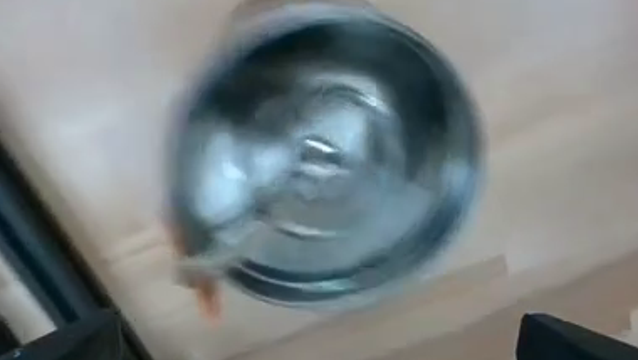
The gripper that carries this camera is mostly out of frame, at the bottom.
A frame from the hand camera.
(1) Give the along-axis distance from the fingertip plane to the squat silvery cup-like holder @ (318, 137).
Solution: Along the gripper's pointing direction, the squat silvery cup-like holder @ (318, 137) lies ahead of the fingertips by 3.3 centimeters.
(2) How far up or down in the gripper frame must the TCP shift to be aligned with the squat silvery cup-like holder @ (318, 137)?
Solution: The up/down offset of the squat silvery cup-like holder @ (318, 137) from the tool axis, in the gripper's frame, is 3.7 centimeters up.
